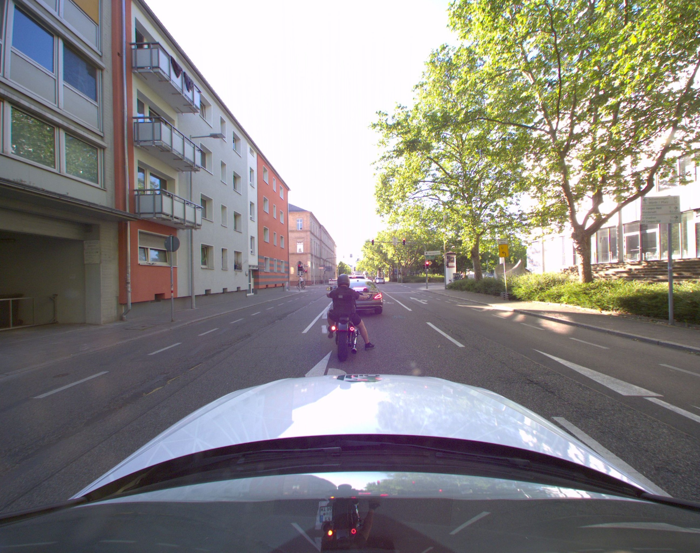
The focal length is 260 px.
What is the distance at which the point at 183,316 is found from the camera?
10.7 m

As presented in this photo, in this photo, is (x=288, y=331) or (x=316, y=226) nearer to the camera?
(x=288, y=331)

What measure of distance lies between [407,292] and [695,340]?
1940 cm

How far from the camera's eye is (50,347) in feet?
20.5

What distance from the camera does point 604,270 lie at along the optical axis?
1764 cm

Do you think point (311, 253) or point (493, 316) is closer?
point (493, 316)

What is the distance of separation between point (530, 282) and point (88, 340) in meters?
17.5

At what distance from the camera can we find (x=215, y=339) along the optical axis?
6.99m

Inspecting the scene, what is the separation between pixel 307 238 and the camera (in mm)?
48591

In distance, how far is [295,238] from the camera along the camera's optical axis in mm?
48610

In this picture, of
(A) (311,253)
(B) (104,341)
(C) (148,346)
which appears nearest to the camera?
(C) (148,346)

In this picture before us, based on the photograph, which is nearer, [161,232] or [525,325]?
[525,325]

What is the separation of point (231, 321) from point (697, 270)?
21.4 metres

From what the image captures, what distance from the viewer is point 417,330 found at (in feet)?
23.7

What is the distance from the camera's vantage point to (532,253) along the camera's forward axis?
33085 millimetres

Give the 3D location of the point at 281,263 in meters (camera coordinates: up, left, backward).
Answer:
(1.23, 8.34, -29.78)

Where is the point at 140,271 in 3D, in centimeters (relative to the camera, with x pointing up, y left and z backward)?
(15, 839, -1024)

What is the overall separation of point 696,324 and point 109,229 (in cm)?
1789

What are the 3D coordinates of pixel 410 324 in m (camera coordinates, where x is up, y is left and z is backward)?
(-1.54, -1.75, -8.29)

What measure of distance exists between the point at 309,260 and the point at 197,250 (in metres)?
34.7

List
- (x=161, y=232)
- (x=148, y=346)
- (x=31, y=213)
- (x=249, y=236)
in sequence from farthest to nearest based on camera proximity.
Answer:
(x=249, y=236) > (x=161, y=232) > (x=31, y=213) > (x=148, y=346)

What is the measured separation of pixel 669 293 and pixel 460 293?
12932mm

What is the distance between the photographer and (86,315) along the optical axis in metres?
8.90
